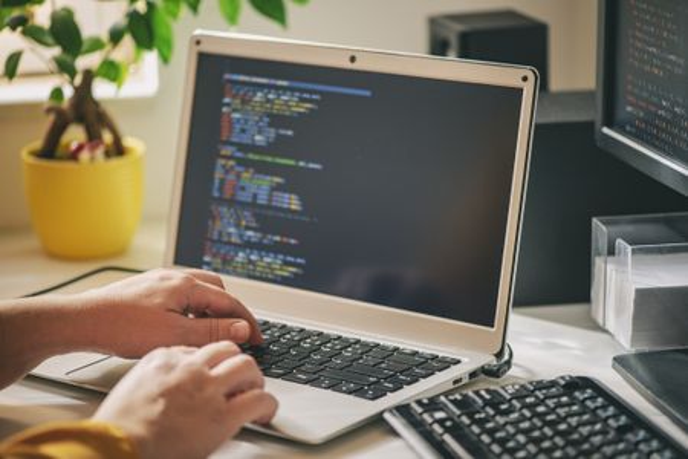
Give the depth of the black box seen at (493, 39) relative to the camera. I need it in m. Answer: 2.063 metres
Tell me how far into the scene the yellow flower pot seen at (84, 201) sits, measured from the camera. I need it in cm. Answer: 196.4 centimetres
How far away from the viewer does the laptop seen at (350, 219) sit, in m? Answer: 1.710 metres
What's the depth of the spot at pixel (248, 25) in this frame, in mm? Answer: 2160 millimetres
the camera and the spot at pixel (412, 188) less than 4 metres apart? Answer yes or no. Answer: Yes
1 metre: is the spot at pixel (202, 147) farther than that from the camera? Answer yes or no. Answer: Yes
